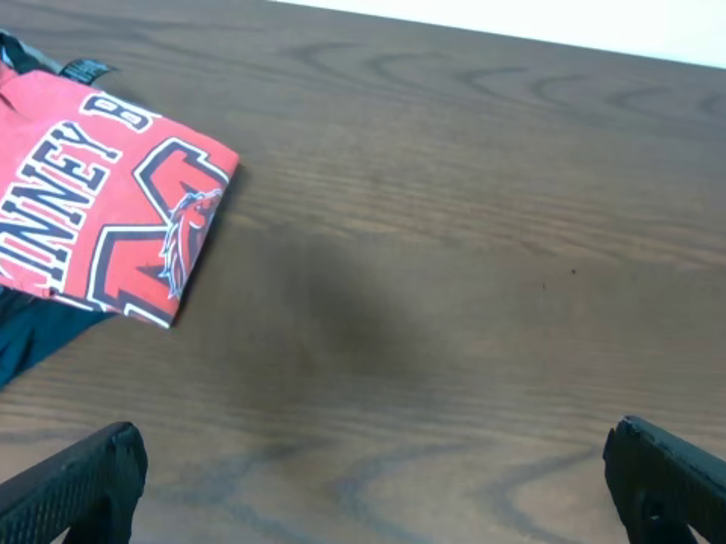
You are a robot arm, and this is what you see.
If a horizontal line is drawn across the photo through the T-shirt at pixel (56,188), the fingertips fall below it.
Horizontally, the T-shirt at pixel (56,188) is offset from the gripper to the left.
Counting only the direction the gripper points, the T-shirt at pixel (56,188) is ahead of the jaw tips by 0.244 m.
